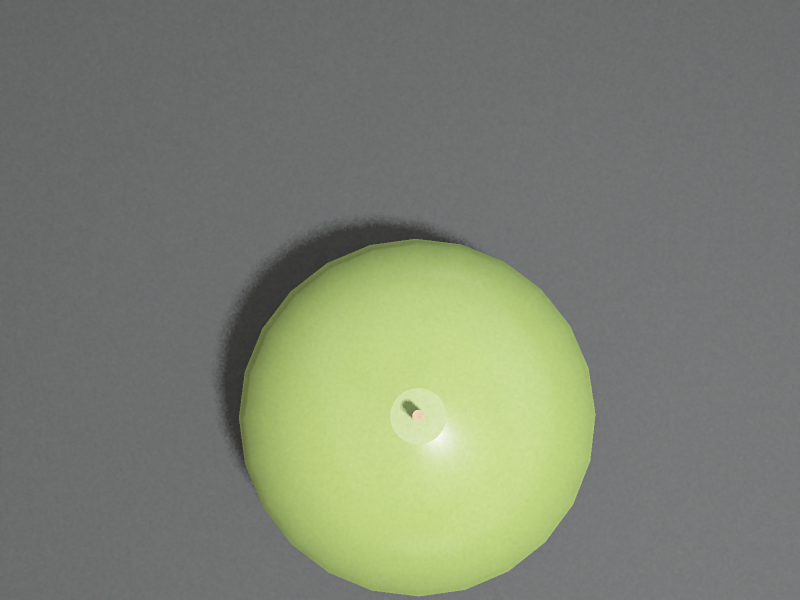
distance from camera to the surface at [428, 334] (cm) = 32.2
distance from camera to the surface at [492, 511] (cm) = 32.4
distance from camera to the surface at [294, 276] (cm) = 39.4
